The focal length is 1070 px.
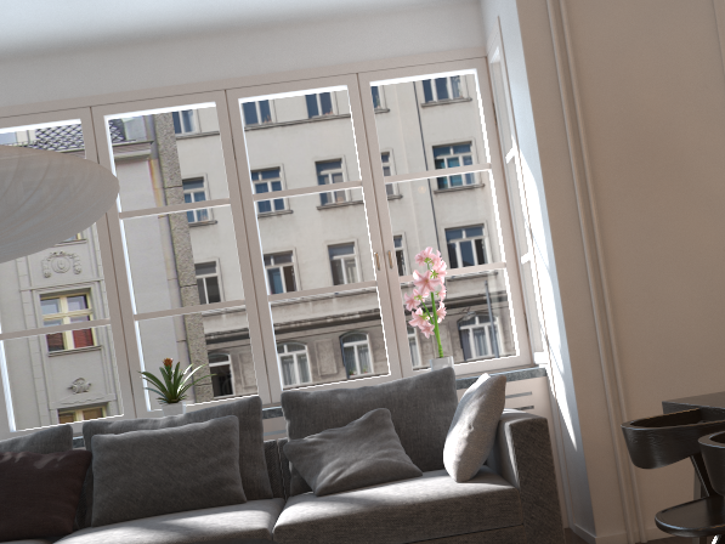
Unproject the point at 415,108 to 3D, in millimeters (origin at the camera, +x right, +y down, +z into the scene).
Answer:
(2990, -8970, 59883)

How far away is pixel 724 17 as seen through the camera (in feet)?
15.7

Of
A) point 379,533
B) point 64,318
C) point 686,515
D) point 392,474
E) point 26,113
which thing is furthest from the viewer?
point 64,318

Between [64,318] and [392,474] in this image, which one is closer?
[392,474]

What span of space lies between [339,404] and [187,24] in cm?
212

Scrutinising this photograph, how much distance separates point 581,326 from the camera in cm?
468

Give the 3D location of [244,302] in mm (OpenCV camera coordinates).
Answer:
(-606, 164, 5633)

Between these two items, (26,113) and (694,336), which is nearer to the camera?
(694,336)

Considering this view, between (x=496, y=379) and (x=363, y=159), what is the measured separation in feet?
5.98

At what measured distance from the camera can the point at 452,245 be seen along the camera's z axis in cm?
5890

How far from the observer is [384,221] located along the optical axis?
5665 mm

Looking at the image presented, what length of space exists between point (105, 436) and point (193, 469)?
0.46 metres

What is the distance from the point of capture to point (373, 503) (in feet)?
13.5

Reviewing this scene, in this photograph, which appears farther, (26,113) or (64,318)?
(64,318)

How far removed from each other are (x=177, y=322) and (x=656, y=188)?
57205 millimetres

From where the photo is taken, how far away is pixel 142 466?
4.72 meters

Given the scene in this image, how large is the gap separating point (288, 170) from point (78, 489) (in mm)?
56971

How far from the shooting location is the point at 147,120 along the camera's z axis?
61.6m

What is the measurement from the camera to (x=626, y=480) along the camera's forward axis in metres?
4.62

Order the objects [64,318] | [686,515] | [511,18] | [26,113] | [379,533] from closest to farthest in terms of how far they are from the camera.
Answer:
[686,515] < [379,533] < [511,18] < [26,113] < [64,318]

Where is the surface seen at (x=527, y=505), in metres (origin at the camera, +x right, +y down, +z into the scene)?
(0.63, 0.90, 4.04)

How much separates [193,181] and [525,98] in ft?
191

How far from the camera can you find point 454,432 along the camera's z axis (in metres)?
4.39
